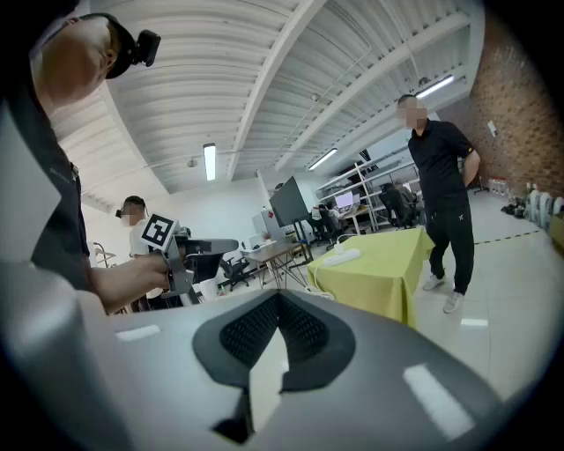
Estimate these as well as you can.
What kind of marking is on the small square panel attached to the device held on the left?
It has a black-and-white blocky pattern, like a printed square code marker.

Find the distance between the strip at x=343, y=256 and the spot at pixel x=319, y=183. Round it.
Around 4.6 m

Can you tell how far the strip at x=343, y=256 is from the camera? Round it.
Around 0.7 m

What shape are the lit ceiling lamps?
They are long, thin rectangles.

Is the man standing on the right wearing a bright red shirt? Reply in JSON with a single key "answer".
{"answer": "no"}

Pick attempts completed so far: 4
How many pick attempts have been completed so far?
4 pick attempts

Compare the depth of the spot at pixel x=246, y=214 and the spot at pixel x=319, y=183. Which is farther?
The spot at pixel x=319, y=183

